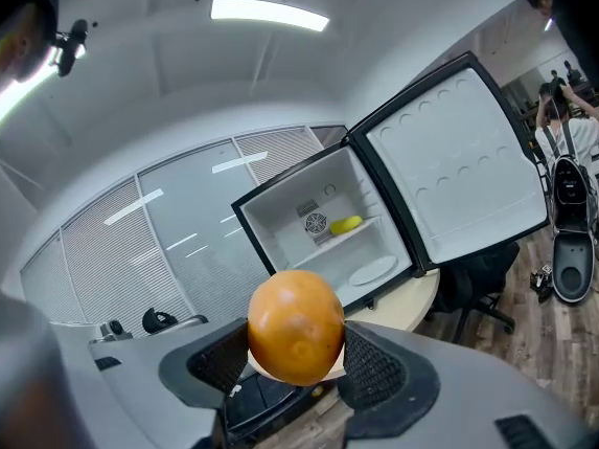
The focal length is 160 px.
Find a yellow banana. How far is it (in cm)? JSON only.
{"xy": [346, 223], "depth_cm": 52.7}
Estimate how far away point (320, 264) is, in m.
0.65
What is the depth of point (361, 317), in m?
0.42
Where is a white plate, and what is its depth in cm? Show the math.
Pixel: (372, 272)
Edges: (349, 283), (396, 258)
Apparent size = √((396 − 349)² + (283 − 258)²) = 53 px
Physical size ≈ 17.5 cm
Depth = focal length × physical size / apparent size = 160 × 17.5 / 53 = 52.8 cm
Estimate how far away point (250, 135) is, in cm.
163.8
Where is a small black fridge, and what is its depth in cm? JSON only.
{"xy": [319, 227], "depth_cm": 63.0}
